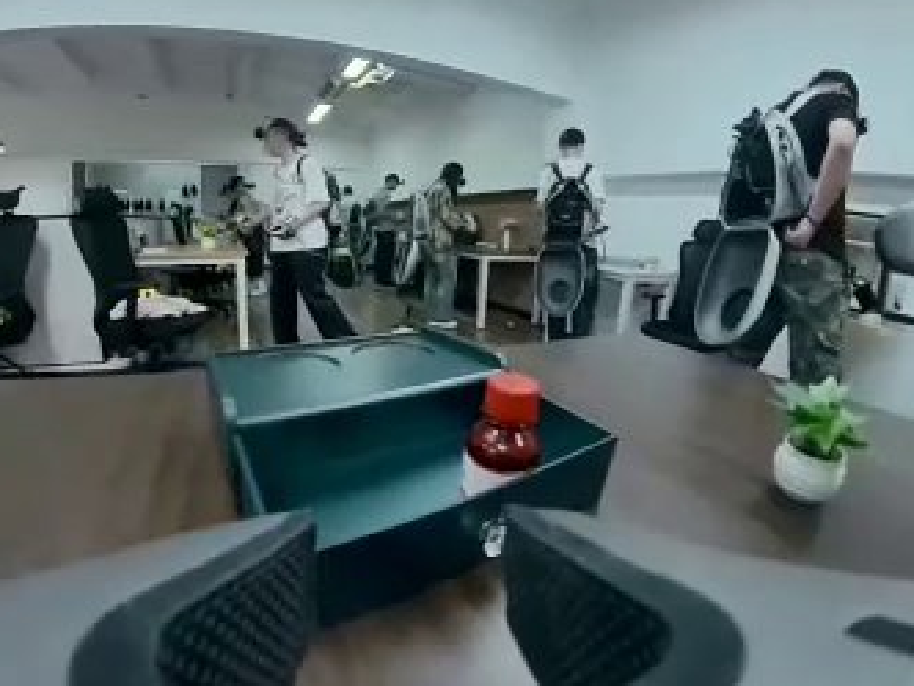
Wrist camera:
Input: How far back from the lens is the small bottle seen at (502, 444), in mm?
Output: 232 mm
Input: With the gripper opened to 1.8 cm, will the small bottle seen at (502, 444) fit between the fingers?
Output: nope
